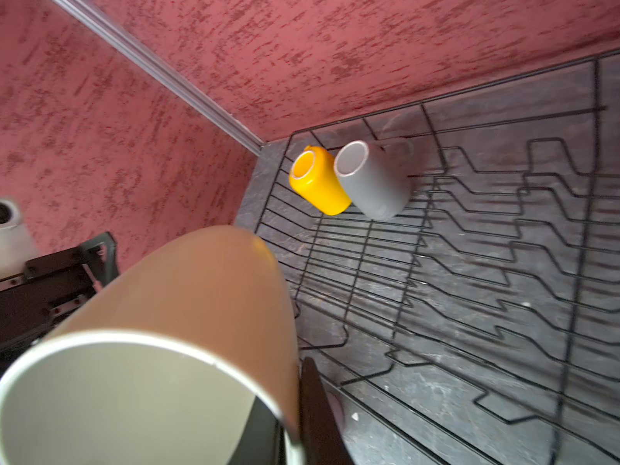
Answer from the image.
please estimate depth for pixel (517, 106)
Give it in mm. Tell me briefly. The estimated depth of pixel (517, 106) from the camera is 374 mm.
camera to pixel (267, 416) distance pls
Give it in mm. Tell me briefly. Pixel (267, 416) lies at roughly 67 mm from the camera.
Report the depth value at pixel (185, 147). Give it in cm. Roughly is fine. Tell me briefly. Pixel (185, 147) is at a depth of 70 cm.
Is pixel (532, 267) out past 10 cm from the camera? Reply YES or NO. YES
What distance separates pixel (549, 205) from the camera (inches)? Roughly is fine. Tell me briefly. The camera is separated from pixel (549, 205) by 12 in.
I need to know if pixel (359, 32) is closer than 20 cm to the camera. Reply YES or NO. NO
